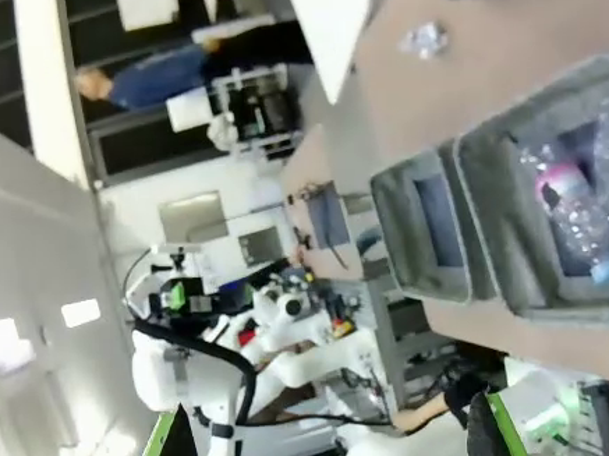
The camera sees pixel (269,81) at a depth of 5.447 meters.
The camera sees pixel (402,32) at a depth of 0.791 meters.
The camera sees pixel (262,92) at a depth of 5.344 meters.
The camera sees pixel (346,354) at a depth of 1.987 meters.
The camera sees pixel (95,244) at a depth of 5.411 meters.
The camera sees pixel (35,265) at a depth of 3.503 meters.
